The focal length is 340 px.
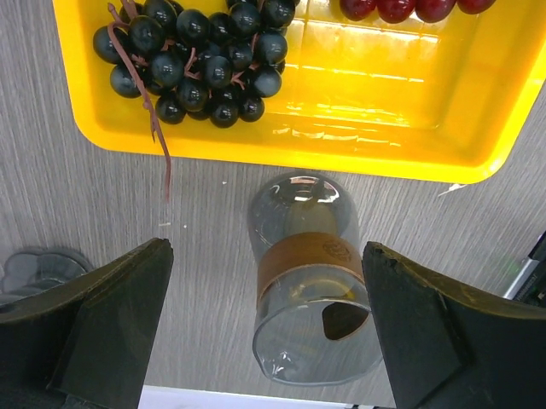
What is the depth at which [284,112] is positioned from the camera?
0.239 meters

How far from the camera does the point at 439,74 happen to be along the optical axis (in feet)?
0.746

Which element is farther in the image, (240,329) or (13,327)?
(240,329)

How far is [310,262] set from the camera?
0.179 metres

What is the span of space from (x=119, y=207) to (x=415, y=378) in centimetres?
25.5

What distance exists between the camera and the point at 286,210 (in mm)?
275

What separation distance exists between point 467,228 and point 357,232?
0.100 m

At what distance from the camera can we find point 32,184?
0.268m

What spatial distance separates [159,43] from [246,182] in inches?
4.87

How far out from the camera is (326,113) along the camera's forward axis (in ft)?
0.788

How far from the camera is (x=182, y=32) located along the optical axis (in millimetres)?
181

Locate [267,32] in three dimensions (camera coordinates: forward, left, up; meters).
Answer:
(0.187, 0.004, 0.098)

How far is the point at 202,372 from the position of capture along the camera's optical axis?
394 mm

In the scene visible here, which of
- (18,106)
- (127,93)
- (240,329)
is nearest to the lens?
(127,93)

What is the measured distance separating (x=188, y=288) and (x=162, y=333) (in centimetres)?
7.5

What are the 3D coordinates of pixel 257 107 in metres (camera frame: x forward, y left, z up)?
(0.206, 0.010, 0.061)

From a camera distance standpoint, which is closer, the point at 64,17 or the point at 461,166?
the point at 64,17

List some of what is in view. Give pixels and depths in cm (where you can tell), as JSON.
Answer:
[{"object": "smooth glass jug", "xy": [307, 213]}, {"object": "smoky plastic dripper", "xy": [34, 271], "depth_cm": 30.2}, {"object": "tray", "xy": [401, 162], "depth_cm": 19.6}]
